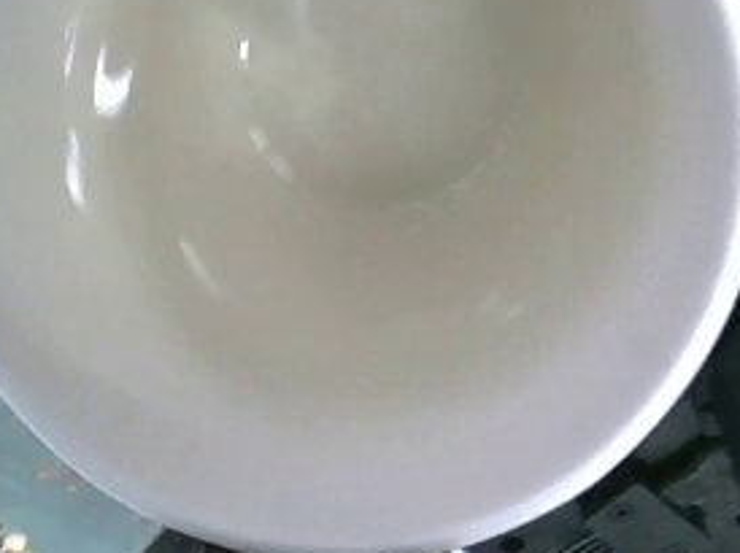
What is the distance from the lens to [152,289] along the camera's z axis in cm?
13.6

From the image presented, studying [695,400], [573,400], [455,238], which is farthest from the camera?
[695,400]

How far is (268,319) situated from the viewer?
141mm

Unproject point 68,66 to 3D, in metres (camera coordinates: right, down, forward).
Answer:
(-0.034, -0.024, 0.121)

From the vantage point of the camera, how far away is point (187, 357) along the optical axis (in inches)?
5.31

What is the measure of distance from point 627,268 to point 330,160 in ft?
0.145

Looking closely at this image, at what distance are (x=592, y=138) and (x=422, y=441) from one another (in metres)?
0.041

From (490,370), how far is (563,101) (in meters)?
0.034

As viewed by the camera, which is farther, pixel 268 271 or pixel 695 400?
pixel 695 400

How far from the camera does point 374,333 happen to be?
14.0 cm

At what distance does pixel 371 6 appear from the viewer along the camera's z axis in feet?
0.437

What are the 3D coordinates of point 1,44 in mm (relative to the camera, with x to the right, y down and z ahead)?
(-38, -24, 111)

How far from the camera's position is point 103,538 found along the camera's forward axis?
0.902 ft

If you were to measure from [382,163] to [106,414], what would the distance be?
51 millimetres

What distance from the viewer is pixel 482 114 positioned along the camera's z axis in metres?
0.139

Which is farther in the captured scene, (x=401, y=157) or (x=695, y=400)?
(x=695, y=400)

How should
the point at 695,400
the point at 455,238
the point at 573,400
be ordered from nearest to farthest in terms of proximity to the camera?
the point at 573,400
the point at 455,238
the point at 695,400

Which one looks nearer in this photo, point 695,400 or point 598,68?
point 598,68

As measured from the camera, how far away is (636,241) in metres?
0.120

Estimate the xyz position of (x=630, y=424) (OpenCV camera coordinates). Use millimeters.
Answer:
(27, 16, 112)

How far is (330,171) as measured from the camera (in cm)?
14.4

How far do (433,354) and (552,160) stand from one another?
2.8 cm

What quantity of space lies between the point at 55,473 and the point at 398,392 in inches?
6.22
